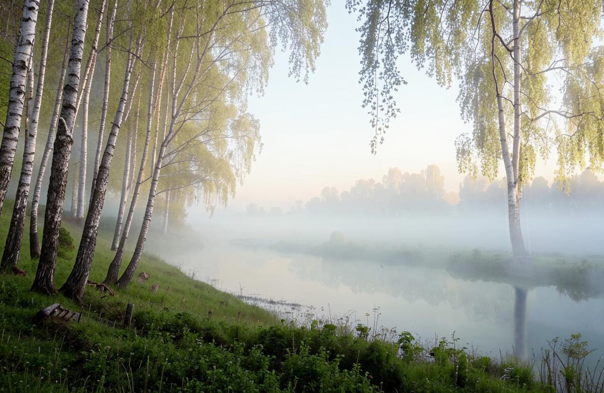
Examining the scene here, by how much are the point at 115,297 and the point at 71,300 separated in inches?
42.6

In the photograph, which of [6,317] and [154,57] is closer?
[6,317]

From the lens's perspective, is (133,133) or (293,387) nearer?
(293,387)

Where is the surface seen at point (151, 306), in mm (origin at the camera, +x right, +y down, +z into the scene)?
(-3520, 2568, 7301)

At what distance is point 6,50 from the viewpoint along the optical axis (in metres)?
12.0

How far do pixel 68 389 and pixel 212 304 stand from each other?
6.52 meters

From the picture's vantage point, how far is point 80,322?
5059mm

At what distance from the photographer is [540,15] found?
36.4ft

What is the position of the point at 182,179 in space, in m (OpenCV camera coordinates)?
(-9.42, -1.33, 24.73)

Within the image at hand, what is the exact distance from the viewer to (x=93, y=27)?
39.7ft

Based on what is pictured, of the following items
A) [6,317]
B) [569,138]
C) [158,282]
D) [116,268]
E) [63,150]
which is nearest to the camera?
[6,317]

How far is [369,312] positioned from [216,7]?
1131 cm

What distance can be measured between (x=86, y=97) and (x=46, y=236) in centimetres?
889

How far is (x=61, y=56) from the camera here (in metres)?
14.3

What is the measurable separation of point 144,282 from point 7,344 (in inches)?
237

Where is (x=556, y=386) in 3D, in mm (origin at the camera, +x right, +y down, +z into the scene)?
(4466, 3329, 5477)

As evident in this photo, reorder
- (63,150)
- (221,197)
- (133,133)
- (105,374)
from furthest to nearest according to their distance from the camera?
(221,197) → (133,133) → (63,150) → (105,374)

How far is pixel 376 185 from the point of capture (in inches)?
2771

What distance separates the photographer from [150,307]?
714cm

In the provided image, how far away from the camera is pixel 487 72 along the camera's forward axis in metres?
14.9

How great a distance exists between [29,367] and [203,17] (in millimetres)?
9632

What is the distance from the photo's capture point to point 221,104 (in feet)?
65.2

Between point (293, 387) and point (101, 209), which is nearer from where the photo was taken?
point (293, 387)
